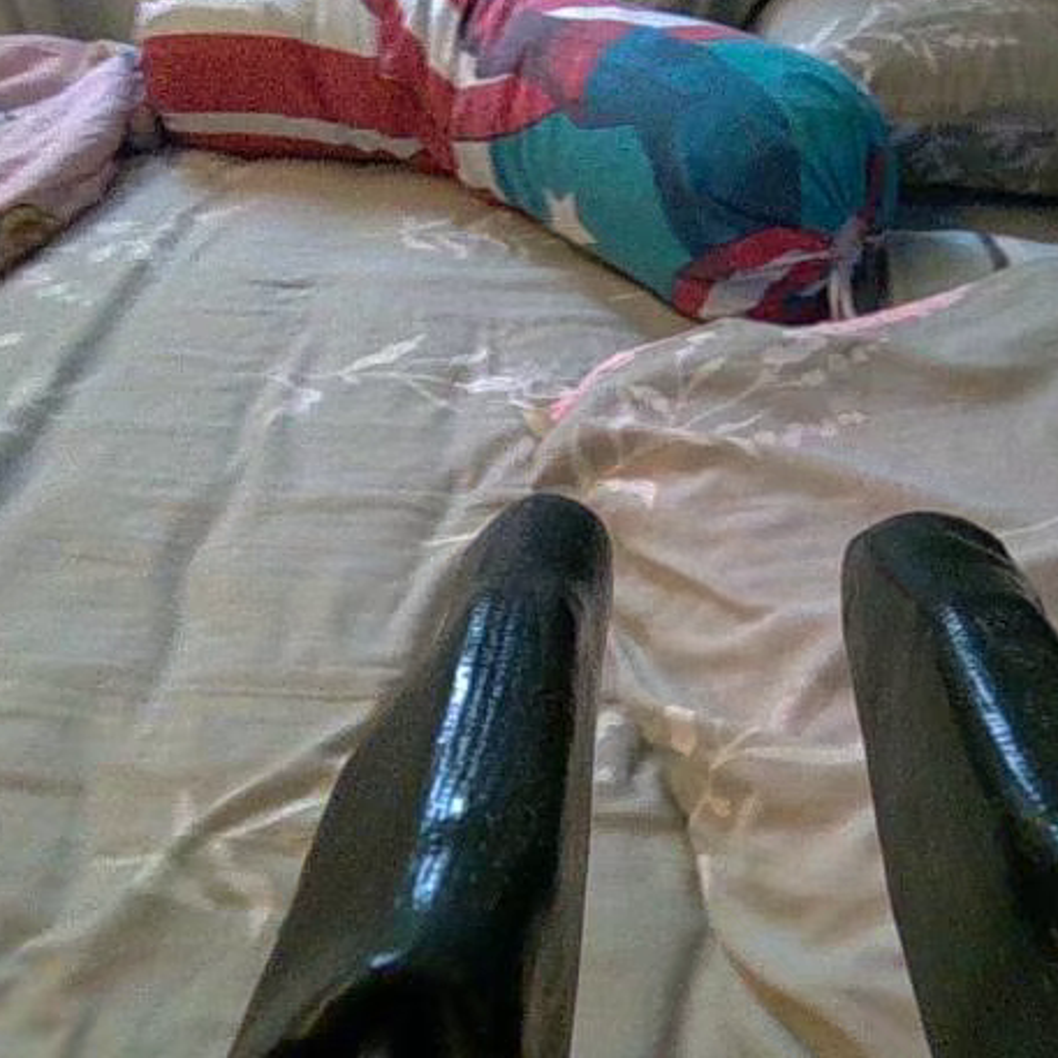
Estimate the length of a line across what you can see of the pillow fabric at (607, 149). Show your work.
True size ≈ 18.4 cm
Opposite edges: (575, 241), (656, 11)
Size in the image = √((656 − 575)² + (241 − 11)²) = 244 px
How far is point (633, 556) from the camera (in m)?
0.459
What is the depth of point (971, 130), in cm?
80.6
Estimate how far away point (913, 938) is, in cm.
8.3
